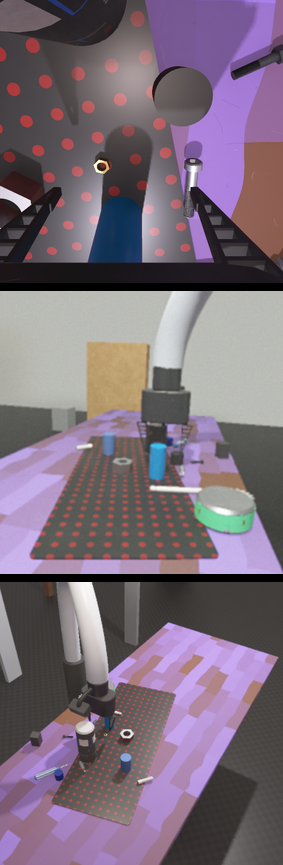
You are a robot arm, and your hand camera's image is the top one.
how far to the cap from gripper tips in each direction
30 millimetres to the right, 51 millimetres up and 12 millimetres forward
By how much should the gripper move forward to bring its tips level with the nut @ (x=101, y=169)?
34 millimetres
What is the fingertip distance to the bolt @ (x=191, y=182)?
52 millimetres
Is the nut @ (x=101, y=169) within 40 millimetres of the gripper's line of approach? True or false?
True
